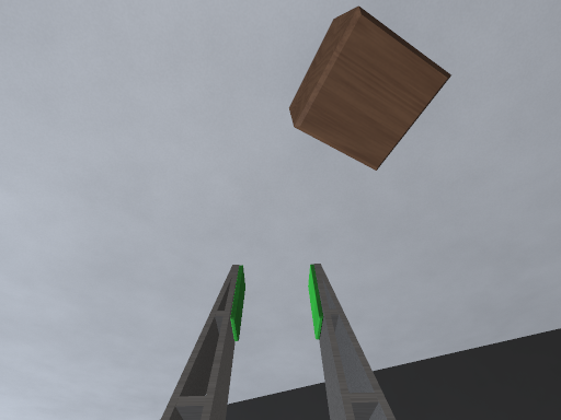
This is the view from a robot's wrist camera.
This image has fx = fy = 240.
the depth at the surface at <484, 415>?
about 35.6 cm
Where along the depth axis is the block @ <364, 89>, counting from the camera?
about 6.9 cm
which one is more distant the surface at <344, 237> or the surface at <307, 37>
the surface at <344, 237>
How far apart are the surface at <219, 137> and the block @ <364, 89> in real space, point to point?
about 6.4 cm
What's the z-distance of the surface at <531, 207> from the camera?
about 13.3 cm
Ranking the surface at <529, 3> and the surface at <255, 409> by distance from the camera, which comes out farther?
the surface at <255, 409>
